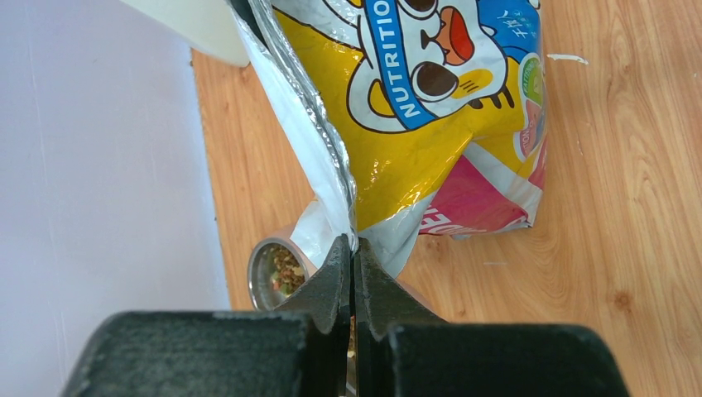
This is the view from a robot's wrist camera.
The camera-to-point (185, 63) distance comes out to 71 centimetres.
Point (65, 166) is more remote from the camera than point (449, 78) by 35 centimetres.
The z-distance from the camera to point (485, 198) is 22 centimetres.
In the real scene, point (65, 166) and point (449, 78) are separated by 60 centimetres, point to point.
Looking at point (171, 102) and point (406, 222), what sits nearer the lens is point (406, 222).
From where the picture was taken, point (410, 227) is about 16 centimetres away.
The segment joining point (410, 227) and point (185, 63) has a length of 73 centimetres.
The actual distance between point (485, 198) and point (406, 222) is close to 9 centimetres.
